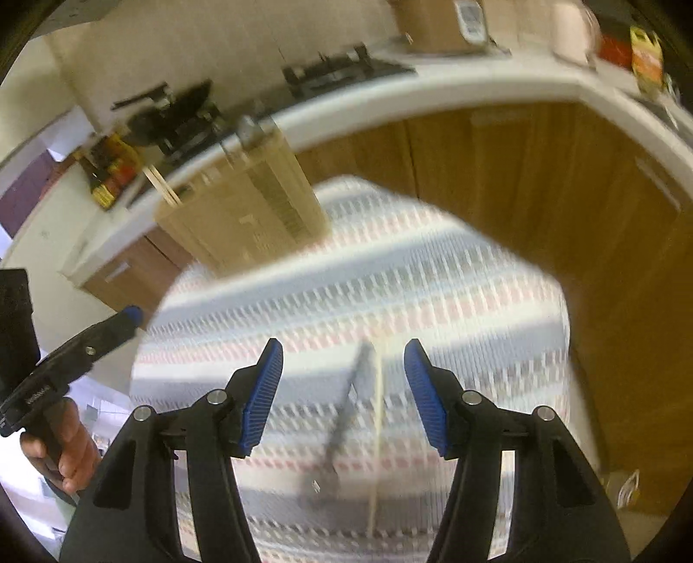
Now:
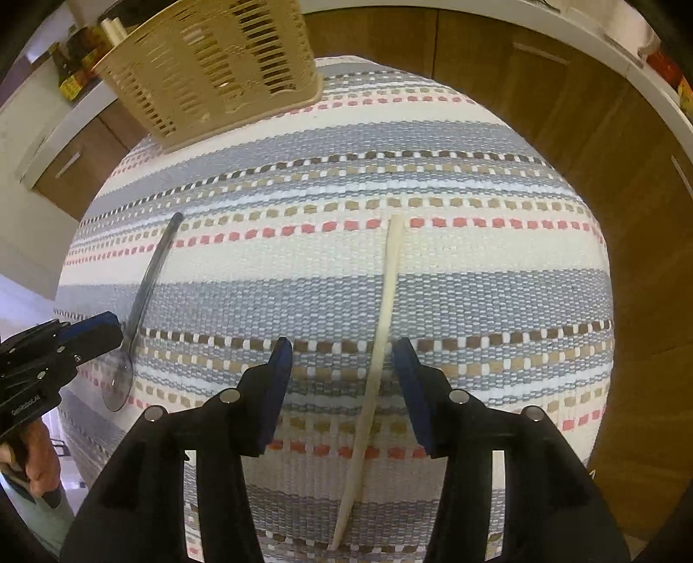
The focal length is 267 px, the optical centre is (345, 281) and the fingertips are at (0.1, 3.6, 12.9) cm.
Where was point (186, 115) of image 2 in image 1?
[233, 255]
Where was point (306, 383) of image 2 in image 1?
[330, 427]
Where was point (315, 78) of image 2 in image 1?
[321, 221]
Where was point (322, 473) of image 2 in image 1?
[350, 482]
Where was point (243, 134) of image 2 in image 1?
[279, 268]
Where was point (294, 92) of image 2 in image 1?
[309, 235]
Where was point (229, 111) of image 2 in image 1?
[265, 252]
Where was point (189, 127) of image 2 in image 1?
[237, 263]
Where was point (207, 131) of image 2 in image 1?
[250, 266]
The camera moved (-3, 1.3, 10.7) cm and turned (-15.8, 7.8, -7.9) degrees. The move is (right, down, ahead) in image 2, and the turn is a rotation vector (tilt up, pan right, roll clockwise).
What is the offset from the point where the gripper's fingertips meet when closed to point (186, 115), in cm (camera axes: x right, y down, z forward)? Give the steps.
In image 1: (233, 255)
Lens distortion: too large to triangulate
Depth ~ 18.4 cm
Right of the camera ~ -15.1 cm
Down from the camera ~ -15.9 cm
Offset = (right, down, depth) - fingertips = (-15.1, -15.9, 18.4) - (0.1, 3.6, 12.9) = (-15.2, -19.5, 5.5) cm
Would the fingertips close on that exact spot? no
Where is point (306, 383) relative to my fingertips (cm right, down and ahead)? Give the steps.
In image 1: (330, 427)
Lens distortion: too large to triangulate
Depth ~ 13.3 cm
Right of the camera ~ -2.1 cm
Down from the camera ~ 5.4 cm
Offset = (right, down, depth) - fingertips = (-2.1, 5.4, 13.3) - (0.1, 3.6, 12.9) = (-2.2, 1.8, 0.4) cm
Would the fingertips close on that exact spot? maybe
